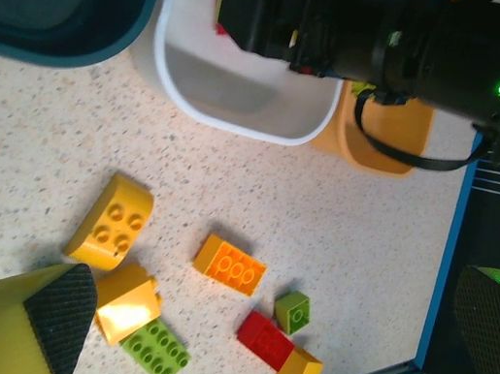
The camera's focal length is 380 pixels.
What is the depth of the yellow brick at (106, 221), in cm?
25.3
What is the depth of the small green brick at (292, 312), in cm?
38.0
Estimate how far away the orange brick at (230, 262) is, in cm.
30.2
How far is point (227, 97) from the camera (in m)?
0.316
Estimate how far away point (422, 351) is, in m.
0.703
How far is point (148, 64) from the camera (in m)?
0.231
